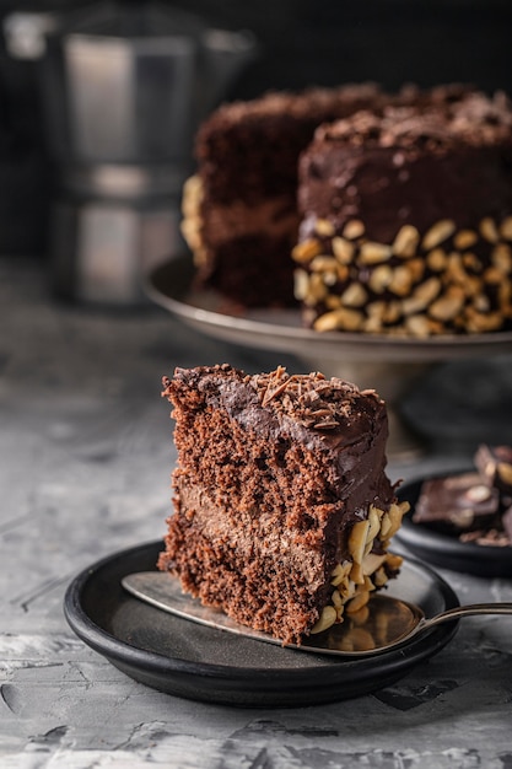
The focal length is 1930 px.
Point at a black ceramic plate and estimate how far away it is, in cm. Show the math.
Position in the image: (230, 652)
Endpoints: (71, 627), (436, 652)
Apparent size = sqrt((436 - 71)^2 + (652 - 627)^2) = 366 px
Real size ≈ 13.9 cm
Distance from the camera = focal length * real size / apparent size = 1930 * 13.9 / 366 = 73.3 cm
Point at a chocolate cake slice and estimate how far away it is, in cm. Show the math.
Position in the image: (279, 498)
Endpoints: (242, 372), (316, 630)
Apparent size = sqrt((316 - 242)^2 + (630 - 372)^2) = 268 px
Real size ≈ 10.5 cm
Distance from the camera = focal length * real size / apparent size = 1930 * 10.5 / 268 = 75.6 cm
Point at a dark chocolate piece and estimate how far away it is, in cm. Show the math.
Position in the image: (457, 503)
Endpoints: (418, 501), (497, 503)
Apparent size = sqrt((497 - 418)^2 + (503 - 501)^2) = 79 px
Real size ≈ 3.7 cm
Distance from the camera = focal length * real size / apparent size = 1930 * 3.7 / 79 = 90.4 cm
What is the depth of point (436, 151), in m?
0.995
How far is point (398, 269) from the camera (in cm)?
100.5
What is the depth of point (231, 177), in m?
1.171
